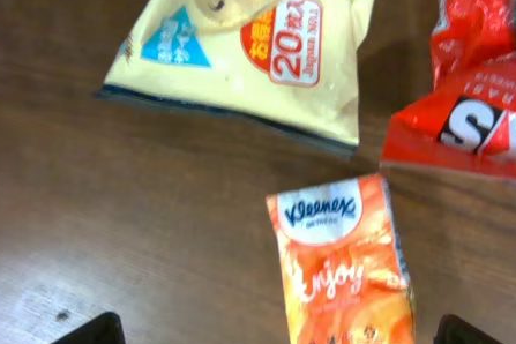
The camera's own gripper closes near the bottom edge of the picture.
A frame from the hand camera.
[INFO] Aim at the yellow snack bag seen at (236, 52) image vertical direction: Up
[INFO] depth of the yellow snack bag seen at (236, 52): 0.155 m
